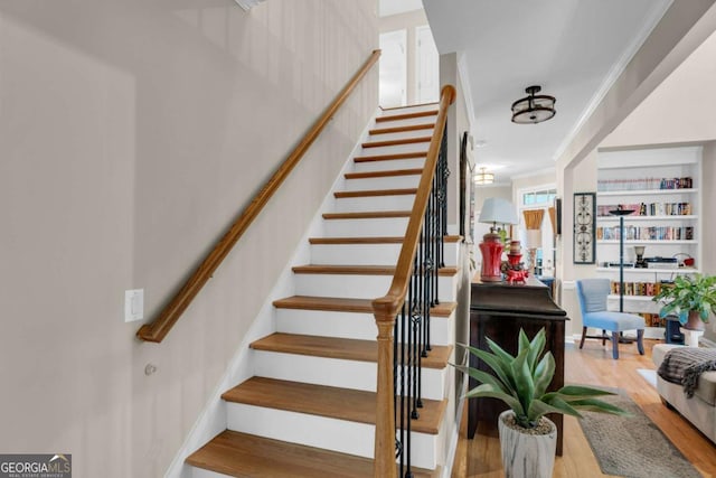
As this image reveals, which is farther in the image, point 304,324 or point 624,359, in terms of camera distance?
point 624,359

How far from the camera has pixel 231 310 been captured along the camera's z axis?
202 centimetres

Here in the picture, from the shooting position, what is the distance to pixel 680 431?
9.45 ft

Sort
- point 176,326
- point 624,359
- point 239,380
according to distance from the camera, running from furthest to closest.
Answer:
point 624,359 > point 239,380 > point 176,326

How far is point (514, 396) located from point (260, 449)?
1221mm

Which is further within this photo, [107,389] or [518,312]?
[518,312]

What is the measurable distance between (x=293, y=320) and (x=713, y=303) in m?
4.54

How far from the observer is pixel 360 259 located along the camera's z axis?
107 inches

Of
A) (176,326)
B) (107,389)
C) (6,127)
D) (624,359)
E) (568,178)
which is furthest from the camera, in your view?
(568,178)

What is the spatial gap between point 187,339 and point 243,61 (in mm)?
1470

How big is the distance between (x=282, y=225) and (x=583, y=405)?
1.87 meters

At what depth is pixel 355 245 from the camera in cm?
275

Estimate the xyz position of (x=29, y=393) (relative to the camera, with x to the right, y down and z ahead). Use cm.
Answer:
(-100, 47, 119)

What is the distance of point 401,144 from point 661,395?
3.12 metres

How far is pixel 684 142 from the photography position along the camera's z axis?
5117 mm

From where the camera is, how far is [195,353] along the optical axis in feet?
5.86

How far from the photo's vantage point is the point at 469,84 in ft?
11.2

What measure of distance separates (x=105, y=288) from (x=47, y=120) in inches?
22.9

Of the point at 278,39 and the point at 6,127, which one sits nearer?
the point at 6,127

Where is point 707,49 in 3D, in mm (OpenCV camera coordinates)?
(3865, -2090, 4344)

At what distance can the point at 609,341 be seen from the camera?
5.36 m

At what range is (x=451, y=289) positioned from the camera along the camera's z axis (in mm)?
2301

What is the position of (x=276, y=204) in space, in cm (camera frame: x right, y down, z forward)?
(-50, -21, 243)
